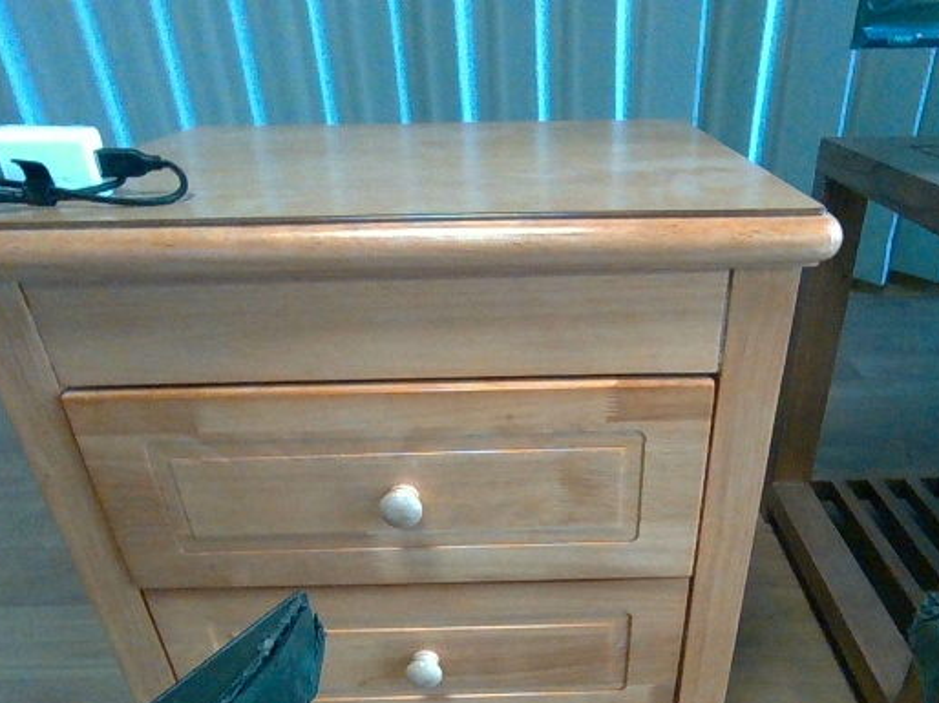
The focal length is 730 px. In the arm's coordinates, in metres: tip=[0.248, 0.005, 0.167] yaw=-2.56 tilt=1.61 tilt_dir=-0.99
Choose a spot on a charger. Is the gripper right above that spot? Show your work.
Charger: pixel (46, 154)
Going straight down, the gripper lands: below the image
Offset right in the image ≈ -0.267 m
Offset up in the image ≈ 0.328 m
Image right, in the arm's axes = (cos(yaw), sin(yaw)) = (cos(-2.56), sin(-2.56)) = (-0.836, -0.549)
Image up, in the arm's axes = (-sin(yaw), cos(yaw)) = (0.549, -0.836)
Move = offset right × image right + offset up × image up = -0.267 × (-0.836, -0.549) + 0.328 × (0.549, -0.836) = (0.403, -0.128) m
Target = tip + move = (0.248, 0.005) + (0.403, -0.128) = (0.651, -0.123) m
Distance to move = √(0.403² + (-0.128)²) = 0.423 m
Lined up (within 0.02 m)? 0.423 ≥ 0.02, so no
